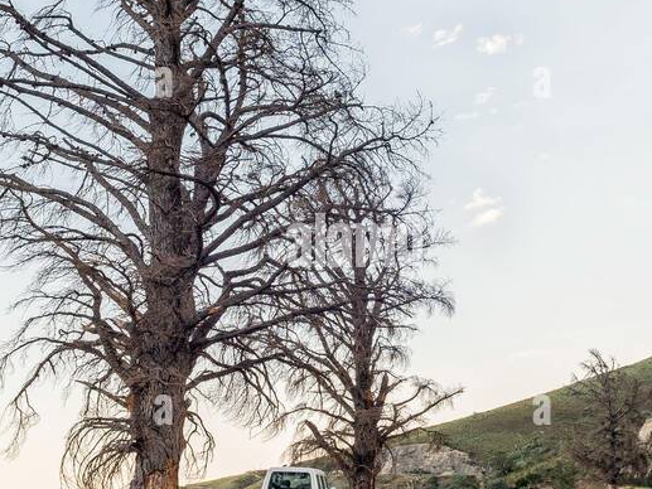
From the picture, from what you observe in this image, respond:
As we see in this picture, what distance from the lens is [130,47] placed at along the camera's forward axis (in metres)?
18.7

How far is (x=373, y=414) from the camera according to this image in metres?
35.3

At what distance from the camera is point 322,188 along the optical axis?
1806 cm

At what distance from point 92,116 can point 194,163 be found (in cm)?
205

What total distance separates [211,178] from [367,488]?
782 inches

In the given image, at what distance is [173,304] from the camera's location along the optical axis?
17898mm

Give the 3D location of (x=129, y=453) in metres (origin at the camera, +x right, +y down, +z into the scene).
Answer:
(-3.53, 3.76, 17.63)

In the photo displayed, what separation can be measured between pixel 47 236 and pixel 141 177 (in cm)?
204

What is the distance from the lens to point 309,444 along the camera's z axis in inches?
1350

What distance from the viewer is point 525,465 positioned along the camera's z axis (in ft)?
239

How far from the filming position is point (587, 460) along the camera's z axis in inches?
2783

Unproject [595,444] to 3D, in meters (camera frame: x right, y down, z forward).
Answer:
(20.67, 15.33, 74.11)

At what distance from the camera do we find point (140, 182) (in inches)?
721

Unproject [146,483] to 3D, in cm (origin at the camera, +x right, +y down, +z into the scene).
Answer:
(-332, 445, 1816)

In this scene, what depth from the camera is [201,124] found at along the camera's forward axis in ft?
61.6

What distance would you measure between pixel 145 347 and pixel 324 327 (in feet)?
11.2
